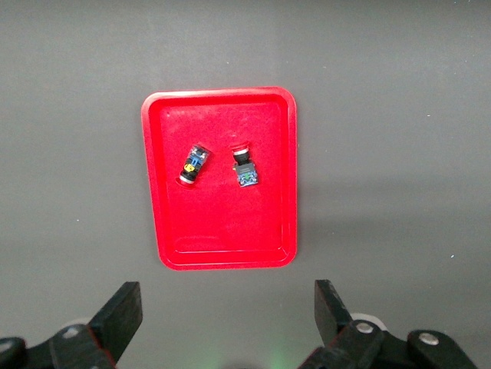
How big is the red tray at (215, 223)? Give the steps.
Actual size ≈ 33.3 cm
Edge pixels: (217, 89), (225, 268)
Size in the image = √((225 - 217)² + (268 - 89)²) = 179 px
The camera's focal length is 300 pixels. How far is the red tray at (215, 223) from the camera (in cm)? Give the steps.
Distance from the camera = focal length · actual size / size in the image = 300 · 33.3 / 179 = 55.8 cm
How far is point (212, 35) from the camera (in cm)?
50.1
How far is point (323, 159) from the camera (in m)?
0.553
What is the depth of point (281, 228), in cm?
58.1
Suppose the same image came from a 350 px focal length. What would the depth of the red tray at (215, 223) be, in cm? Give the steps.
Distance from the camera = focal length · actual size / size in the image = 350 · 33.3 / 179 = 65.1 cm
